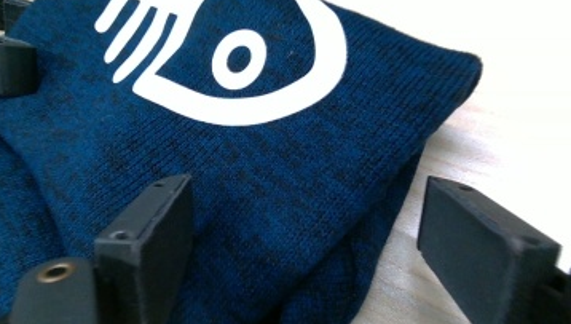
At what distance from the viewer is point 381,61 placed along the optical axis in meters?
0.104

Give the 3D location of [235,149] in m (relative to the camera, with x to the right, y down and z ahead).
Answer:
(-0.015, -0.004, 0.105)

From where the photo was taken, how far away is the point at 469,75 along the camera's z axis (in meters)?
0.101

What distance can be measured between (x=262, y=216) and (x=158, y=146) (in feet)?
0.135

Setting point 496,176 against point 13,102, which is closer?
point 496,176

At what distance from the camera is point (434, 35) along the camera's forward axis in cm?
15.8

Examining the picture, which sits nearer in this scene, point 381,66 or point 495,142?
point 381,66

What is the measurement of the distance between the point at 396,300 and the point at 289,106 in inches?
2.81

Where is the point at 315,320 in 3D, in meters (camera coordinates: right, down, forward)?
(0.008, 0.042, 0.092)

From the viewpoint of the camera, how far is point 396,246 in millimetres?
120

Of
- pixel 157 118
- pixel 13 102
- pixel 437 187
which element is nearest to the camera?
pixel 437 187

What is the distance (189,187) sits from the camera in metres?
0.083

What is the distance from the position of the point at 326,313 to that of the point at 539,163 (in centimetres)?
9.1

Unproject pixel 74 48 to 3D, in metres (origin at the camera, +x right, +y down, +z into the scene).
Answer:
(-0.097, -0.052, 0.156)

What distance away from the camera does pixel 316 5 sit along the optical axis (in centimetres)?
11.7

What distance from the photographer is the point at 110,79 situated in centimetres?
14.0

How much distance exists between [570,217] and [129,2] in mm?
189

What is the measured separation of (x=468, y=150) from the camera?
0.130 m

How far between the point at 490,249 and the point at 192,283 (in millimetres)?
68

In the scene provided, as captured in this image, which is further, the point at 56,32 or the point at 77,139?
the point at 56,32

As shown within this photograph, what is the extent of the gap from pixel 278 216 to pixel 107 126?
0.219ft

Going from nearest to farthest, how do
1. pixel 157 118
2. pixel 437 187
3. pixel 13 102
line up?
pixel 437 187 < pixel 157 118 < pixel 13 102

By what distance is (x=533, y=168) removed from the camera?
0.397 ft
